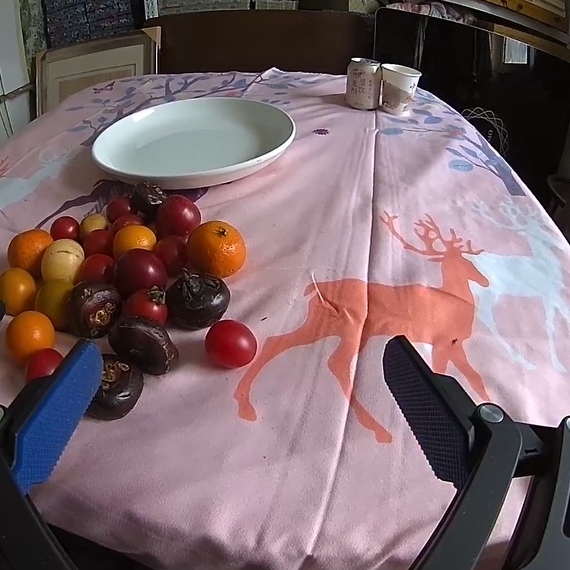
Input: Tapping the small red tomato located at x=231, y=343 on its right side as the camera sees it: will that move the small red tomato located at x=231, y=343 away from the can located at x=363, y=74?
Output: yes
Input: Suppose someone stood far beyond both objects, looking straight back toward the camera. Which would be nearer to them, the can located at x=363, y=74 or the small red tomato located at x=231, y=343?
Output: the can
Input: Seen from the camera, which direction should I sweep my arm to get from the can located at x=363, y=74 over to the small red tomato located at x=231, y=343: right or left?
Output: left
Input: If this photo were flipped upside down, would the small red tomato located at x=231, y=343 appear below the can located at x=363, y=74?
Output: no
